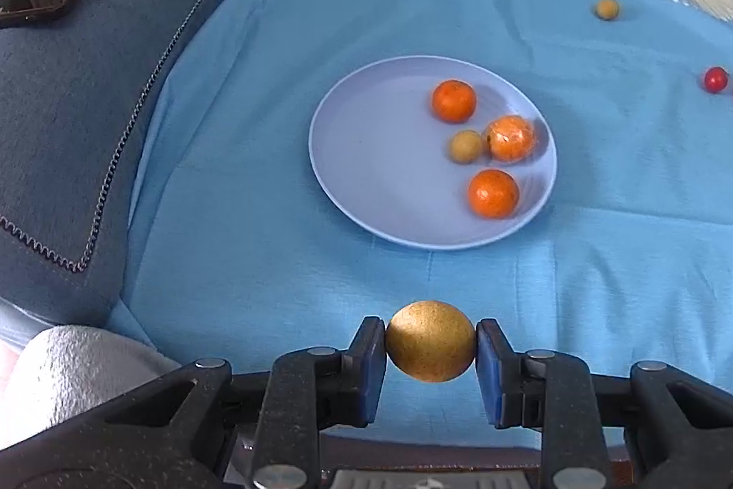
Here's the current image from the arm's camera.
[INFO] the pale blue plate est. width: 0.198 m
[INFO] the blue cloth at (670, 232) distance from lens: 0.404 m
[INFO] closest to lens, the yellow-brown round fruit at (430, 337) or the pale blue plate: the yellow-brown round fruit
